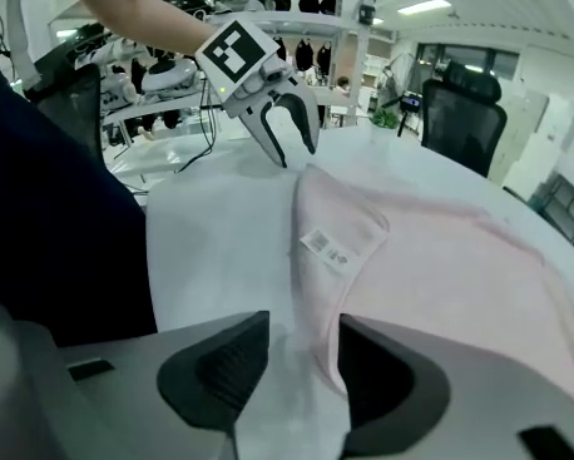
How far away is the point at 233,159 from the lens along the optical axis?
1.089ft

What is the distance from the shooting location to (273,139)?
250 mm

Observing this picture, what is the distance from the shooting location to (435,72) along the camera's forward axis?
258.9 cm

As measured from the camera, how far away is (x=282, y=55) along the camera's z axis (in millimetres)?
1064

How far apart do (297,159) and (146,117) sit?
1797 millimetres

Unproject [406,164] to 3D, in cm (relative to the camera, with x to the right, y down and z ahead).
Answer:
(25.0, -13.7, 33.8)

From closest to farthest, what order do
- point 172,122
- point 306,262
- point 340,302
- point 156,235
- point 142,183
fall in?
point 340,302, point 306,262, point 156,235, point 172,122, point 142,183

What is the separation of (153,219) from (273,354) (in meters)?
0.22

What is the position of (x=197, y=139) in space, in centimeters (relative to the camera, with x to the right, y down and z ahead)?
(-73.9, -72.5, 138.3)

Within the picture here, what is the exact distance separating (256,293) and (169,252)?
0.11 meters

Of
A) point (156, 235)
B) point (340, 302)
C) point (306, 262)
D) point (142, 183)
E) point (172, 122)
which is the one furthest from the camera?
point (142, 183)

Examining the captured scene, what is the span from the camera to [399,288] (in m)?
0.15

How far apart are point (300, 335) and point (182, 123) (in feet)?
6.33

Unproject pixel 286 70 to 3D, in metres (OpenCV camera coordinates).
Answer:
(-0.005, -0.198, 0.192)

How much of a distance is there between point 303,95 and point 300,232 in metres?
0.18

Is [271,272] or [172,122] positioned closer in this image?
[271,272]

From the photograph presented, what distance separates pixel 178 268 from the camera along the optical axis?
0.17m

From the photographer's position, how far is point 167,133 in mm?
1459

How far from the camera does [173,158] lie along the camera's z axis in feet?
3.87

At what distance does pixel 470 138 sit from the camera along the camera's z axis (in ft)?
2.14

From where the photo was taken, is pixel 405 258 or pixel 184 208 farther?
pixel 184 208

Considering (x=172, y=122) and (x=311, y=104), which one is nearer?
(x=311, y=104)
